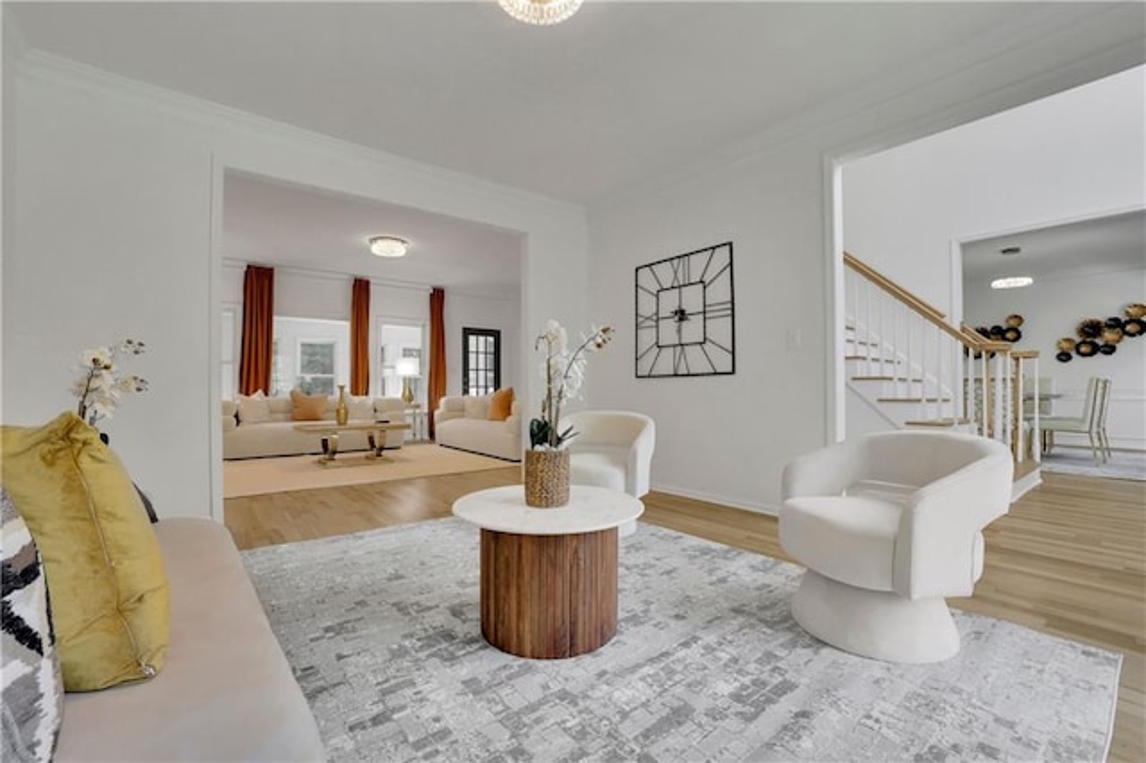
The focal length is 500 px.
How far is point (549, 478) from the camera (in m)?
1.84
